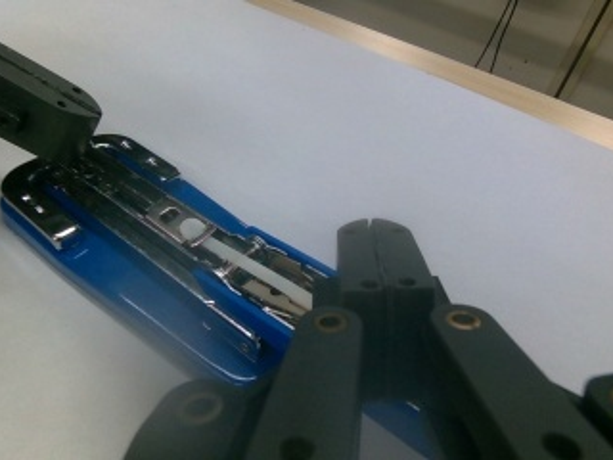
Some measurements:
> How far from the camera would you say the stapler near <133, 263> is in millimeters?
142 mm
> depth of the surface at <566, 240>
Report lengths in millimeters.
186 mm
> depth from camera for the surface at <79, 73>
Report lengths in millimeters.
255 mm
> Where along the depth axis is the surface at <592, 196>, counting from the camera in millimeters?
212 mm
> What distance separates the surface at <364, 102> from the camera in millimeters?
262 mm
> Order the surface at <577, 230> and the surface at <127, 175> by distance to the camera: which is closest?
the surface at <127, 175>
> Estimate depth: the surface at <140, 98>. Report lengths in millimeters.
241 mm
